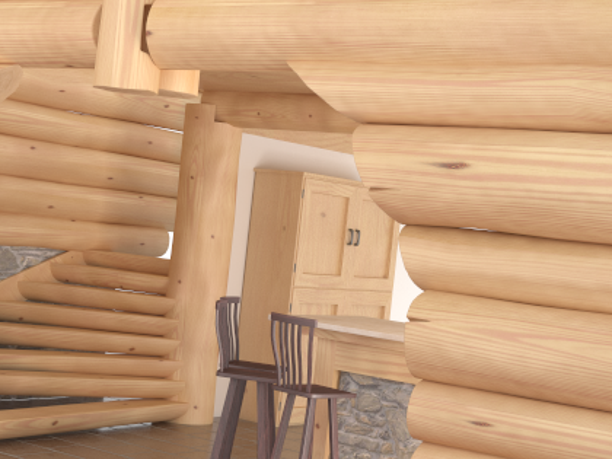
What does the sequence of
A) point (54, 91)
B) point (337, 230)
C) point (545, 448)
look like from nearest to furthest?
1. point (545, 448)
2. point (54, 91)
3. point (337, 230)

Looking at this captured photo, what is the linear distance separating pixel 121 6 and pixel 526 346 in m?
3.28

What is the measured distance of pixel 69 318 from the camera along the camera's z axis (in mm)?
11567

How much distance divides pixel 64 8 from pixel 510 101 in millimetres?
3220

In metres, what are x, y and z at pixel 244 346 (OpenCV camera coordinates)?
(-0.60, 1.12, 12.39)

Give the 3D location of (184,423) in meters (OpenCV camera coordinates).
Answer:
(-1.10, 1.75, 11.66)

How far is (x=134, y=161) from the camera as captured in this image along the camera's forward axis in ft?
42.1

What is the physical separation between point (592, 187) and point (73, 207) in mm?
7147

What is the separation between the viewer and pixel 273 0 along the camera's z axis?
7.20 meters

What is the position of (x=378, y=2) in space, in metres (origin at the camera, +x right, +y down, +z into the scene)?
(0.38, -1.19, 6.78)

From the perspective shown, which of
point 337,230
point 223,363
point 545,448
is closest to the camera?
point 545,448

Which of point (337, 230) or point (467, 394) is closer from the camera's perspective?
point (467, 394)

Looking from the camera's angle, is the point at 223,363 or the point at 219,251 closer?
the point at 223,363

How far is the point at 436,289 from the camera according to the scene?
662cm

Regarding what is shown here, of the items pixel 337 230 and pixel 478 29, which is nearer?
pixel 478 29

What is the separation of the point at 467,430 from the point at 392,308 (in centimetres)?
844

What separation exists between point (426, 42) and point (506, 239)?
1.08 metres

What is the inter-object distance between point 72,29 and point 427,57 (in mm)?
2549

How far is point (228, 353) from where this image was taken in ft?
29.4

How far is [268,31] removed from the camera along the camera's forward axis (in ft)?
23.5

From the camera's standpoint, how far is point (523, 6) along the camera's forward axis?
20.5 feet

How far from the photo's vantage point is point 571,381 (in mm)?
5974

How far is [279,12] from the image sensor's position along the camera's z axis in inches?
281
